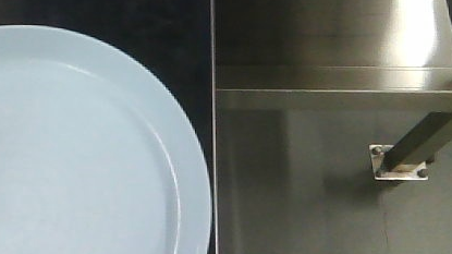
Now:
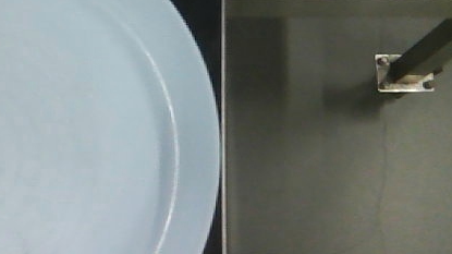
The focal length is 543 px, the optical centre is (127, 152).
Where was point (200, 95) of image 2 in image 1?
[196, 164]
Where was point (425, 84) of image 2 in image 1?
[419, 173]
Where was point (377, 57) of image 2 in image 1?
[371, 147]
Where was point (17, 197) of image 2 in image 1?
[55, 243]
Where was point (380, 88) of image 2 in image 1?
[377, 176]
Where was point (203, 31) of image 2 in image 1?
[198, 118]
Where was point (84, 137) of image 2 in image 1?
[107, 197]
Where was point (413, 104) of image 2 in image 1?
[410, 191]
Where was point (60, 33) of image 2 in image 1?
[89, 118]
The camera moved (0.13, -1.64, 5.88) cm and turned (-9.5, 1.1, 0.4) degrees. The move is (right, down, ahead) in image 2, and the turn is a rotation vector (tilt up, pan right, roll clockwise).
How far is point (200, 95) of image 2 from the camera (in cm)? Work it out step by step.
Same point in image 1: (196, 164)
Lens distortion: small
Without the rotation = (196, 164) rotated by (9.5, -1.1, -0.4) degrees = (186, 73)
Disparity in y = 73 − 95 = -22 px
Pixels from centre = 73 − 152 = -79 px
Depth = (focal length × move down − pixels from centre × move ahead) ÷ disparity = (543 × (-1.64) − (-79) × 5.88) ÷ (-22) = (-890.52 − (-464.52)) ÷ (-22) = -426 ÷ (-22) = 19.4 cm
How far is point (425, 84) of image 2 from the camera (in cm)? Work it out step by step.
Same point in image 1: (419, 173)
Lens distortion: too large to triangulate
Depth by eye ≈ 90.8 cm
